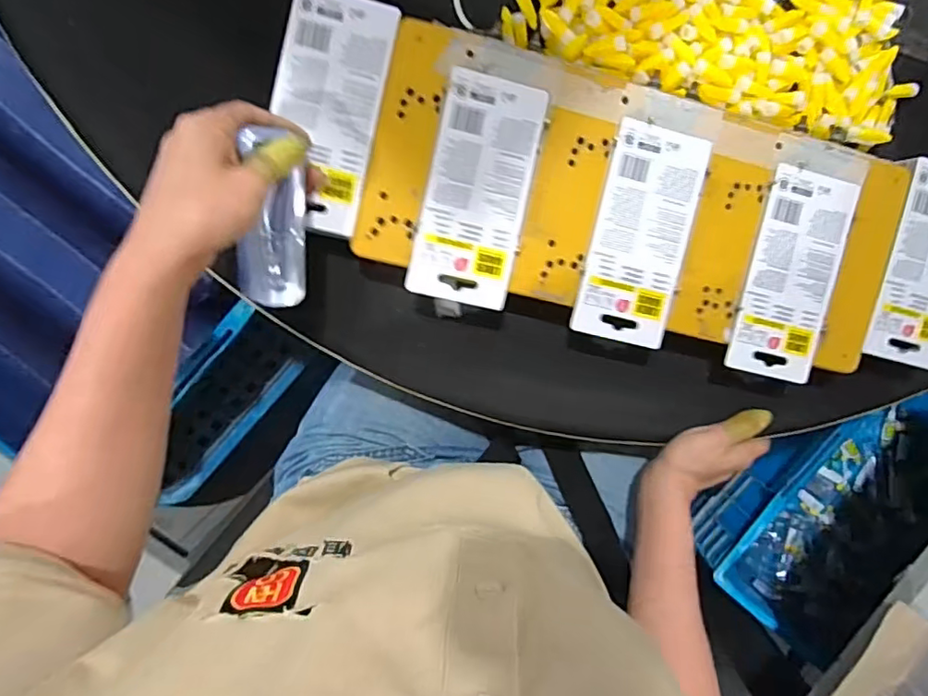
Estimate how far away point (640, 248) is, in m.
0.419
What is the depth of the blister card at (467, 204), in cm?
40.5
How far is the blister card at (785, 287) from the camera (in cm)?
44.0
